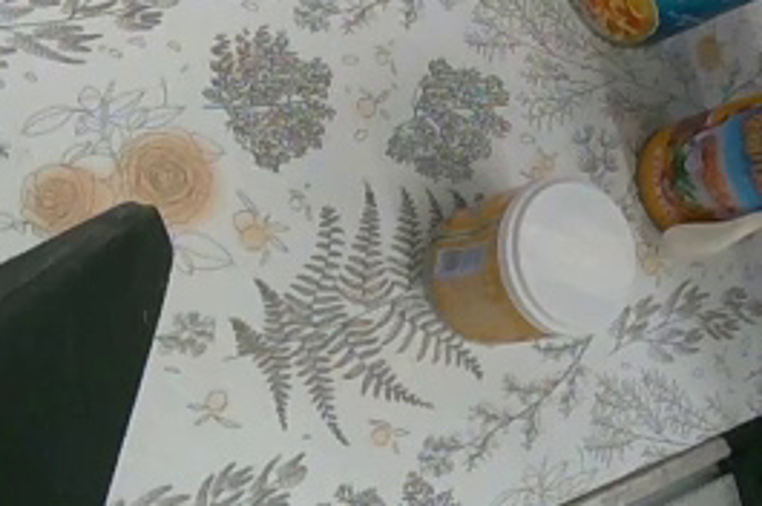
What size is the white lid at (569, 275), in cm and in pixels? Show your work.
True size ≈ 6.3 cm
Opposite edges: (569, 179), (569, 334)
Size in pixels = 334 - 179 = 155 px
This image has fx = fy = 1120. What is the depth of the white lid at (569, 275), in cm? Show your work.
Depth = focal length * true size / size in pixels = 1120 * 6.3 / 155 = 45.5 cm
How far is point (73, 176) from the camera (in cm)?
42.9
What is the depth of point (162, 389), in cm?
42.7
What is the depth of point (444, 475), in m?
0.48
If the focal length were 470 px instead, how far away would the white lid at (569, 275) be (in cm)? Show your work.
Depth = focal length * true size / size in pixels = 470 * 6.3 / 155 = 19.1 cm
